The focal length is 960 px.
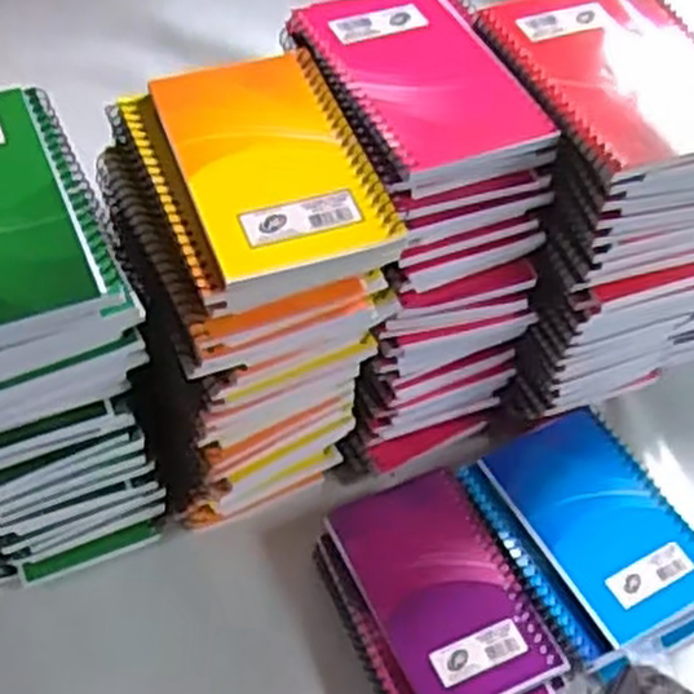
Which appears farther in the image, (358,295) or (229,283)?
(358,295)

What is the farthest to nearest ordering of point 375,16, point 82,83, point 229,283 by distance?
1. point 82,83
2. point 375,16
3. point 229,283

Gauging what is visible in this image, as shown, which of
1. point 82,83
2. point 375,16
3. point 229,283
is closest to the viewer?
point 229,283

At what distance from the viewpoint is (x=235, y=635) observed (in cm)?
53.1

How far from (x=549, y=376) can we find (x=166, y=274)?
9.71 inches

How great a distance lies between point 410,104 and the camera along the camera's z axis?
468mm

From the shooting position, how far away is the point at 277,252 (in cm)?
40.6

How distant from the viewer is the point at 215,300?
39.7cm

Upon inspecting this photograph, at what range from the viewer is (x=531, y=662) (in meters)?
0.50

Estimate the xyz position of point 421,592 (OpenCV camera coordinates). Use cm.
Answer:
(4.1, 13.3, 51.5)

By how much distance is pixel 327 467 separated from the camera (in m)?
0.58

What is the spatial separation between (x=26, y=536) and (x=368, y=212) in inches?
10.40

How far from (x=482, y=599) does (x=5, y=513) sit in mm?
257

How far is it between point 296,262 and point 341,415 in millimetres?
153

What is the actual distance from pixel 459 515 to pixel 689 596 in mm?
134

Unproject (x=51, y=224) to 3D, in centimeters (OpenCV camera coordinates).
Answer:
(-12.1, -5.0, 39.2)

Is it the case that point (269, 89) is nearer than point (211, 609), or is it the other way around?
point (269, 89)

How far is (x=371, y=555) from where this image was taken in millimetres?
523

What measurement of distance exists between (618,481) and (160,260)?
0.30 metres

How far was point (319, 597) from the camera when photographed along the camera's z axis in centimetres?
54.6

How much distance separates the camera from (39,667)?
0.51m

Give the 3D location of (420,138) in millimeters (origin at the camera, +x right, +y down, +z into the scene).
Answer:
(34, -97, 456)

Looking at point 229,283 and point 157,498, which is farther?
point 157,498
